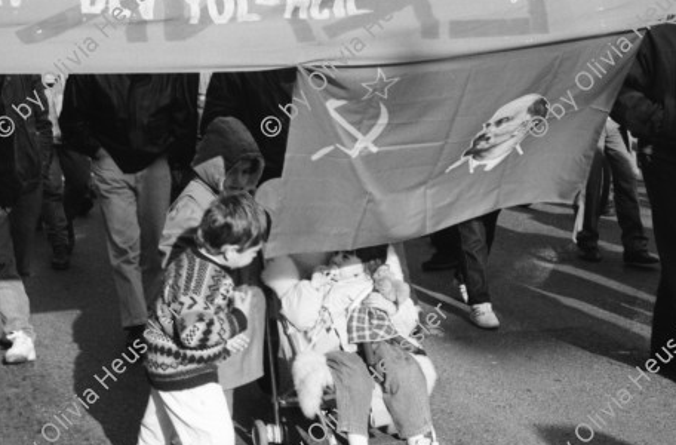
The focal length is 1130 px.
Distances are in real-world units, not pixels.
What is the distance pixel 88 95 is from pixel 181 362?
2.27 metres

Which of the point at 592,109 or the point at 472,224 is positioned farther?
the point at 472,224

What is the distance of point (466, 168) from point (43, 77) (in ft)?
11.7

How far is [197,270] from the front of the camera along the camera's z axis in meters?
4.53

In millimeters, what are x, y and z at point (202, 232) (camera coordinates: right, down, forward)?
(-544, 39, 4540)

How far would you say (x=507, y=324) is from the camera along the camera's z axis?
23.6ft

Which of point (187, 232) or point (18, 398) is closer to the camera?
point (187, 232)

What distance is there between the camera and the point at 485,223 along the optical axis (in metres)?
7.39

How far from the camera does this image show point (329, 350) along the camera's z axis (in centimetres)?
516

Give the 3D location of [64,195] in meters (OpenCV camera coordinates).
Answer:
(-2.16, -0.22, 8.97)

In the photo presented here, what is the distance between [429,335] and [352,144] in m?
2.46

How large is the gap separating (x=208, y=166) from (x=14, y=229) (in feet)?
7.58

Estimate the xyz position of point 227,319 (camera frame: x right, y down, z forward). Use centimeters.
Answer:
(-45, 39, 457)

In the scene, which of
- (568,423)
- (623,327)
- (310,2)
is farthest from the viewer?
(623,327)

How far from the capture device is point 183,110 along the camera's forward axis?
643cm

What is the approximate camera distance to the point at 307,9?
4515 mm

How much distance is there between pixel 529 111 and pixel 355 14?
102 cm

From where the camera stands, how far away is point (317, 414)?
5.05 m

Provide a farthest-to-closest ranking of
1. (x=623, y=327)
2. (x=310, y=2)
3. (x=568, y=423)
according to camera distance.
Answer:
1. (x=623, y=327)
2. (x=568, y=423)
3. (x=310, y=2)

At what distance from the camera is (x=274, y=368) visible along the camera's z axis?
541 cm

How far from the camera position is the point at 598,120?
5.25 metres

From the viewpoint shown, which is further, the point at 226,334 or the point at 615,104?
the point at 615,104

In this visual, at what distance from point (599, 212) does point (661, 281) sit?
2.62 metres
